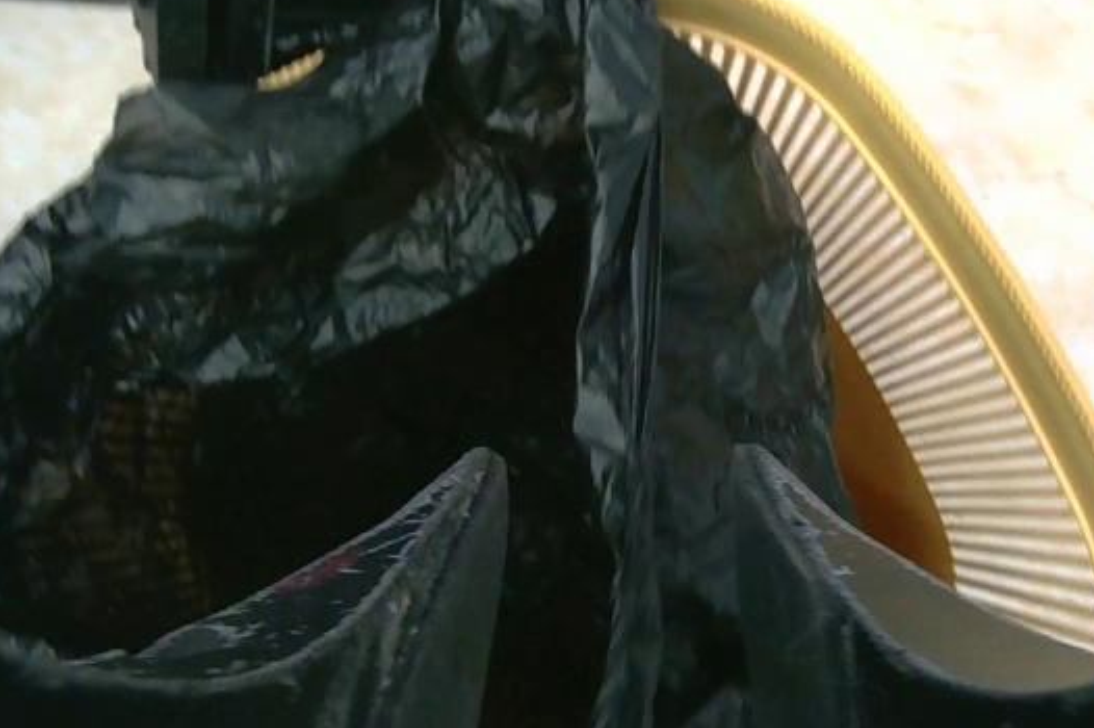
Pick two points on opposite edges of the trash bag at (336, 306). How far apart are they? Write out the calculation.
True size ≈ 20.6 cm
Endpoints: (51, 202), (840, 491)
Apparent size = sqrt((840 - 51)^2 + (491 - 202)^2) = 840 px
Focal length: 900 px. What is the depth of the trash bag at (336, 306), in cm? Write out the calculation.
Distance from the camera = focal length * true size / apparent size = 900 * 20.6 / 840 = 22.1 cm
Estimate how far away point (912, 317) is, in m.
0.263
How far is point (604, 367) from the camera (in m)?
0.195
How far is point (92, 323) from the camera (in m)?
0.223
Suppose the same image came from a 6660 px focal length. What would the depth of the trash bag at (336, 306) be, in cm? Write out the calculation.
Distance from the camera = focal length * true size / apparent size = 6660 * 20.6 / 840 = 163.3 cm
